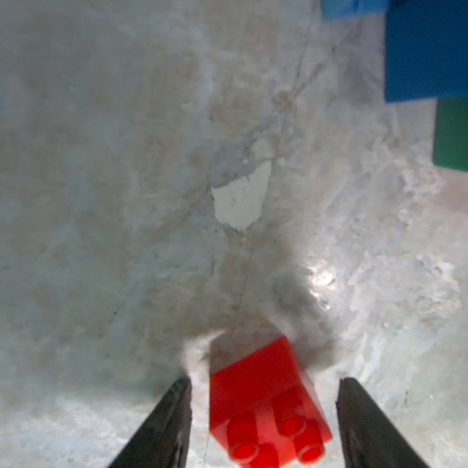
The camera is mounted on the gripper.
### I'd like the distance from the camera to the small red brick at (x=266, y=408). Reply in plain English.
3.2 in from the camera.

